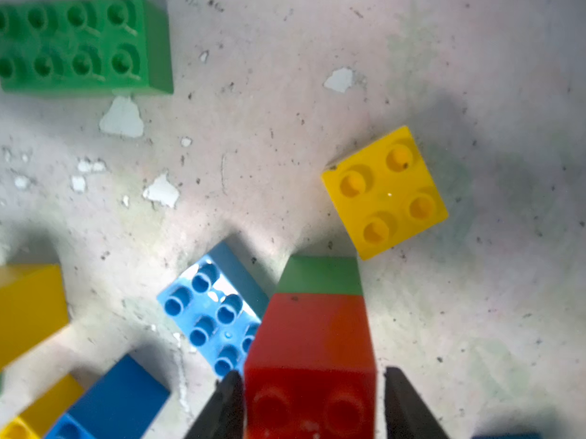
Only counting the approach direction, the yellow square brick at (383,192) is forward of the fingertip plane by 1.3 inches.
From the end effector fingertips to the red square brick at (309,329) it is 0.7 inches.
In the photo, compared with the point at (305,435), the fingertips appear higher.
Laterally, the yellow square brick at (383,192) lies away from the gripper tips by 1.0 inches to the right.
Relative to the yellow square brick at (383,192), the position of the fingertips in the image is lower.
